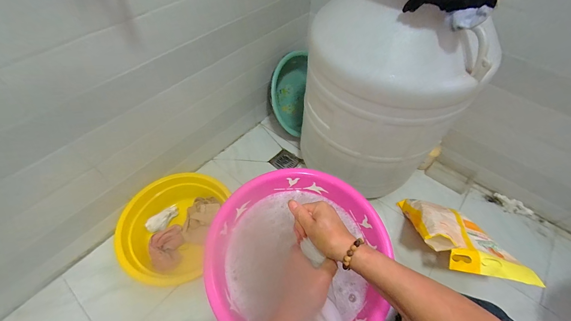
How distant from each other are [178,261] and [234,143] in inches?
20.95

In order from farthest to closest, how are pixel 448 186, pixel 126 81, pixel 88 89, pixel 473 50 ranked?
pixel 448 186 > pixel 126 81 > pixel 88 89 > pixel 473 50

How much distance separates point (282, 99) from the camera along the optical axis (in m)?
1.130

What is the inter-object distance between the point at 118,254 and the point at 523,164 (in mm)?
1339

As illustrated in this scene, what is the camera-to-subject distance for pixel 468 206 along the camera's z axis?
97.2 centimetres

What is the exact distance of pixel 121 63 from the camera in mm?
601

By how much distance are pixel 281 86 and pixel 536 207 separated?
3.578 ft

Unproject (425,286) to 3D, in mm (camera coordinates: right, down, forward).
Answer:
(176, 158, 310)

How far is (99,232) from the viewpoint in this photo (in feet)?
2.748

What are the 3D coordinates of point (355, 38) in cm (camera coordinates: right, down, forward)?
(14.3, -25.1, 50.7)

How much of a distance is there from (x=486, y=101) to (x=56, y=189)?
129.5cm

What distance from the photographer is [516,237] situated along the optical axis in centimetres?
89.2

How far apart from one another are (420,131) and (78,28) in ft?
2.583

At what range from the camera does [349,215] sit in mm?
575

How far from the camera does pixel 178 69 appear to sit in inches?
29.43

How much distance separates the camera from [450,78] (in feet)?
1.652

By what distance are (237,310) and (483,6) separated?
68.6cm

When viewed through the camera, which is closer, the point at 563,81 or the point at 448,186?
the point at 563,81

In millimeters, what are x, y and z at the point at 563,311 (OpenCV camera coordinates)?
(849, 461, 754)

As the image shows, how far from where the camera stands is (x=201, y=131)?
37.46 inches

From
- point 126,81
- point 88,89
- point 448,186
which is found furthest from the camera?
point 448,186

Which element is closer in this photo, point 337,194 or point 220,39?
point 337,194

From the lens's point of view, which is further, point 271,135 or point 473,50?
point 271,135
